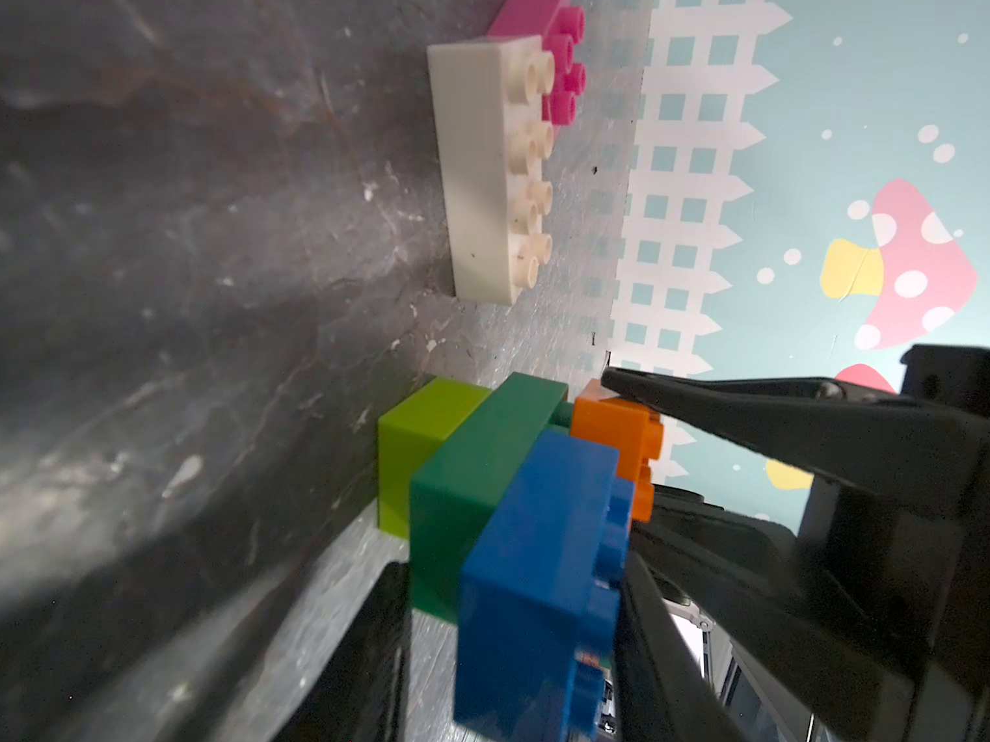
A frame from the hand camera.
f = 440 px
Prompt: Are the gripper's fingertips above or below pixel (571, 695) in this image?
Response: above

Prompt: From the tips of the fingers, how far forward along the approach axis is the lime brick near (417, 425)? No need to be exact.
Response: 3 cm

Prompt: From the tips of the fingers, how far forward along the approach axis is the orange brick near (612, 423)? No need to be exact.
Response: 4 cm

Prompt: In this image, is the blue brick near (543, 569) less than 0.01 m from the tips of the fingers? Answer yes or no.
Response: no

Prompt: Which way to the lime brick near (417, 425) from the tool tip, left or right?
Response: left

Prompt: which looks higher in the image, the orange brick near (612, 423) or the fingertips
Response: the orange brick near (612, 423)

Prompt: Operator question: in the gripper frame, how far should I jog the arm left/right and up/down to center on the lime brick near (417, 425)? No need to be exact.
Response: 2 cm to the left, 2 cm up

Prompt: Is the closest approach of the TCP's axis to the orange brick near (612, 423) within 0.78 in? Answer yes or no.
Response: no

